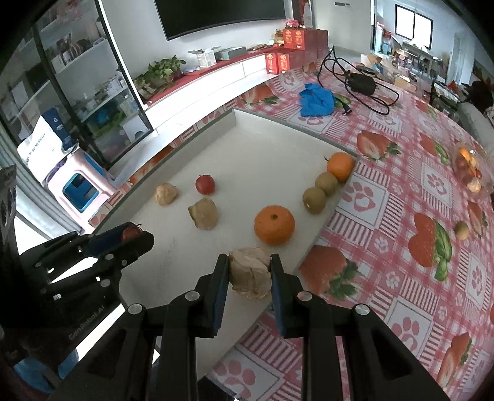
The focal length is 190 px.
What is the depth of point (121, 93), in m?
0.96
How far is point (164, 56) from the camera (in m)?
1.14
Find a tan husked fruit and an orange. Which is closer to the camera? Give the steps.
Tan husked fruit: pixel (250, 274), depth ≈ 10.4 cm
Orange: pixel (274, 225), depth ≈ 16.3 cm
Depths: 10.4 < 16.3
Closer: tan husked fruit
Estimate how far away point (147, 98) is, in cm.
116.9
